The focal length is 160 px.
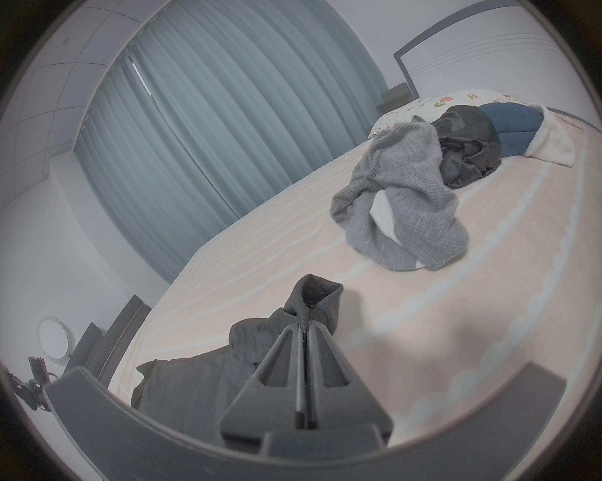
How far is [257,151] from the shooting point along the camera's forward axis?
46.31 inches

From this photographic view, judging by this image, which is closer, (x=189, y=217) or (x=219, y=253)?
(x=219, y=253)

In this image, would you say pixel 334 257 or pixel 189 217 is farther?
pixel 189 217

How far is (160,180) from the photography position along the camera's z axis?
1233 millimetres

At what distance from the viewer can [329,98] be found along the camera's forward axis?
38.76 inches

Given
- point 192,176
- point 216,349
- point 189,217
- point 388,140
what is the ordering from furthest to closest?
point 189,217 > point 192,176 > point 216,349 > point 388,140

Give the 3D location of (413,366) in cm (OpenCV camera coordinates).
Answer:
(8.2, 9.2, 8.4)

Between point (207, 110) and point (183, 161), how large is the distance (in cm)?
49.0

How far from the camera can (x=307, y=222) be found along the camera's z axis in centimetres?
38.6

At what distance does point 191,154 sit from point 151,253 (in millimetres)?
1473

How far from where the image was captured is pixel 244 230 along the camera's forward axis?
713 millimetres

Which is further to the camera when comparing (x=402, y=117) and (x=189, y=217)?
(x=189, y=217)

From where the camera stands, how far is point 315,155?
1.20m

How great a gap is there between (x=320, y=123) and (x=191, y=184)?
1.23 m

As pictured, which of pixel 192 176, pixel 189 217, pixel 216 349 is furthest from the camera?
pixel 189 217

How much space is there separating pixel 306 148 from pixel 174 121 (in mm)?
1194

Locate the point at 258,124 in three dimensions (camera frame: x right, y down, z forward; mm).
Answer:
(-322, -900, 1068)

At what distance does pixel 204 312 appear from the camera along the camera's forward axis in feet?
1.05

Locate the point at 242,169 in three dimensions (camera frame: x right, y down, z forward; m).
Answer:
(-0.480, -0.594, 1.244)

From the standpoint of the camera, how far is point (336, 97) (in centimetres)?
98.1

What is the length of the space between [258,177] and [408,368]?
4.647 feet

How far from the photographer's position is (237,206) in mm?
1407

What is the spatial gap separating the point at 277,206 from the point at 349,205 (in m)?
0.48
